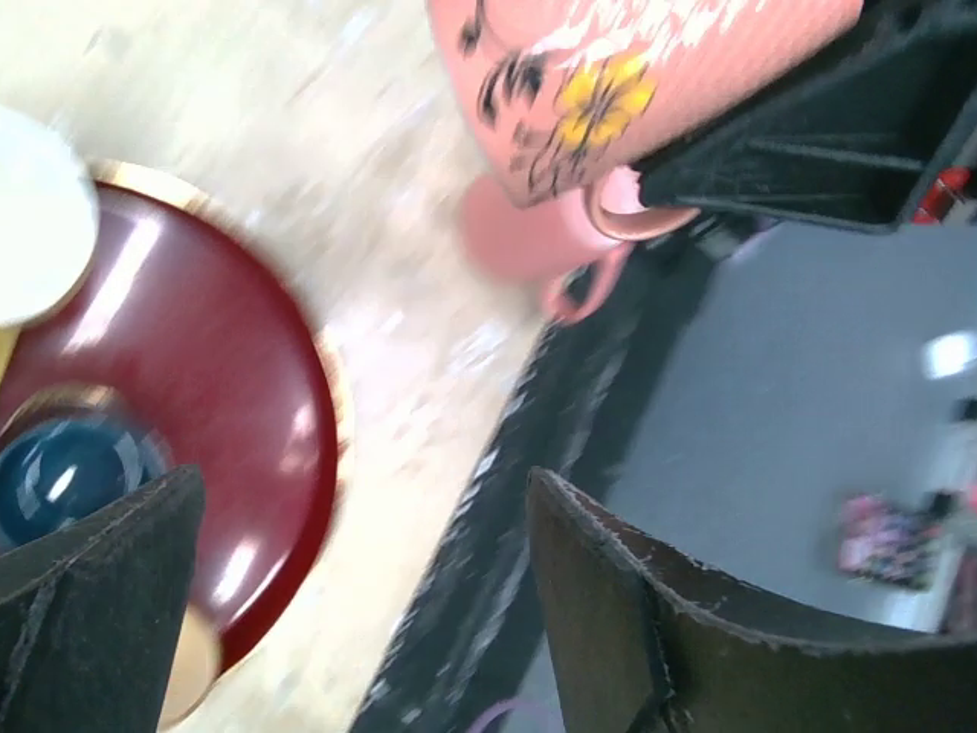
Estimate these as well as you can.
<question>From the camera's view, is my hand to the left of the red tray seen at <180, 329>? Answer yes or no.</question>
<answer>no</answer>
<question>Would a 360mm advance along the gripper axis move the fingertips beyond the level of the red tray seen at <180, 329>? Answer yes or no.</question>
<answer>yes</answer>
